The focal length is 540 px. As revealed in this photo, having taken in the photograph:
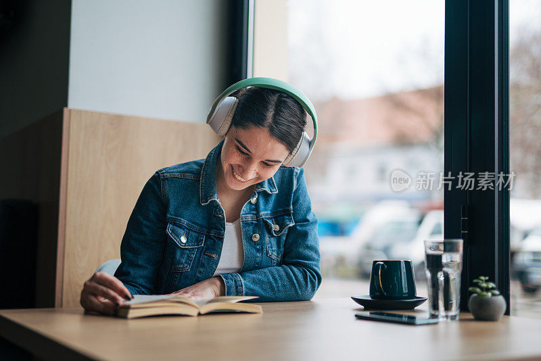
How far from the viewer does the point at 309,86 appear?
2793 mm

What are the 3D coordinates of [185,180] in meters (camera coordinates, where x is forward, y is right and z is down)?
(1.62, -0.26, 0.00)

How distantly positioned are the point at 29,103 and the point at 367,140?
1957mm

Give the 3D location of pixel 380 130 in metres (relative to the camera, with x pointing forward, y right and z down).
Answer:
(2.56, 0.52, -0.24)

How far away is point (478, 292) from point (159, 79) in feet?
6.23

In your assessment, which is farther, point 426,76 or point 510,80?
point 426,76

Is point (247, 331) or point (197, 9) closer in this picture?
point (247, 331)

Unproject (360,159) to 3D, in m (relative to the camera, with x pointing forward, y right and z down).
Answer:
(2.94, 0.49, -0.12)

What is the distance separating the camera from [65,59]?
8.08 ft

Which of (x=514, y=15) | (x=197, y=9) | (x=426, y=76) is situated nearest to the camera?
(x=514, y=15)

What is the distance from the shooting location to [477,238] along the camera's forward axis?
5.08 feet

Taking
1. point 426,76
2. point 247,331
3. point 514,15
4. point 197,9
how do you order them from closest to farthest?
1. point 247,331
2. point 514,15
3. point 426,76
4. point 197,9

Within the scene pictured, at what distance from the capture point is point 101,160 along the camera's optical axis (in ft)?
7.66

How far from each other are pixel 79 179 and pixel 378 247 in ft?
4.87

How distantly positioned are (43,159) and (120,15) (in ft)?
2.51

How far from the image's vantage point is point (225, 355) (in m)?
0.80

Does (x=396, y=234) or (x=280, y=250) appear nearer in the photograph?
(x=280, y=250)

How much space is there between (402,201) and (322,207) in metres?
1.00

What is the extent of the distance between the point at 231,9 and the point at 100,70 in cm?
81

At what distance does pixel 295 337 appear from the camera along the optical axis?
3.21 feet

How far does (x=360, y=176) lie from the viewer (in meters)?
2.95

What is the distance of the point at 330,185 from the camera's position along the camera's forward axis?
3104 mm

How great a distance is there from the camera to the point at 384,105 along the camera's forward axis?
2260 mm
